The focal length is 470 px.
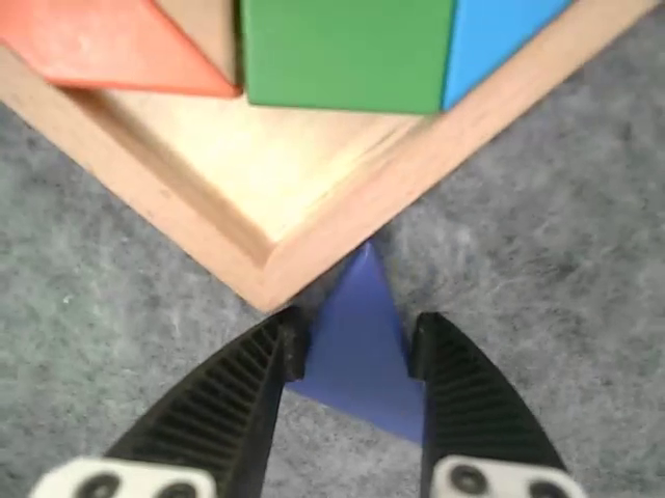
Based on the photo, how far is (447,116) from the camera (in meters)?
0.092

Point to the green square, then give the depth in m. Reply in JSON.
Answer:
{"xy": [343, 53], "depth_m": 0.084}

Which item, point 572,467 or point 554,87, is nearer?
point 554,87

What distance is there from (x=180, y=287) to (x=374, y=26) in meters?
0.079

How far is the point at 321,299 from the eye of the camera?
4.66 inches

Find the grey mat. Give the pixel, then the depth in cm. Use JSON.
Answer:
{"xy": [572, 260], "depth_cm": 11.5}

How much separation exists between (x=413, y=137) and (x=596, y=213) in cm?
4.9

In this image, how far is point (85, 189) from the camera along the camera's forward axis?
0.366ft

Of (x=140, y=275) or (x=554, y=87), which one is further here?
(x=140, y=275)

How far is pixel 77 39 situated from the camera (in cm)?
8.9

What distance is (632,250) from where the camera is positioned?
11.3 centimetres

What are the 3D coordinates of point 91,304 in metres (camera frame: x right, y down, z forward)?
(-0.062, 0.016, 0.126)

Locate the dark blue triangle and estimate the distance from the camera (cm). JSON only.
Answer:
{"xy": [361, 301], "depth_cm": 11.1}

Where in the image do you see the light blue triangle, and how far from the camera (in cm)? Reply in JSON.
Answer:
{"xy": [499, 31], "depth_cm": 8.2}

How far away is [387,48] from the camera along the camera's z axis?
0.275 ft

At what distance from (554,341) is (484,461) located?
0.060m

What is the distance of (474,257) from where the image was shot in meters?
0.115

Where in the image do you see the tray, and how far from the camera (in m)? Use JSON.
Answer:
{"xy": [157, 198], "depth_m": 0.102}

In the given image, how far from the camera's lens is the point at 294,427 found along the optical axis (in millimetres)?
143

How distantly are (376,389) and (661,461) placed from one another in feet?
0.321

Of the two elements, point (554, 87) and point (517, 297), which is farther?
point (517, 297)

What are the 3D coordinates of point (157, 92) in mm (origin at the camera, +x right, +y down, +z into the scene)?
(-36, -32, 100)
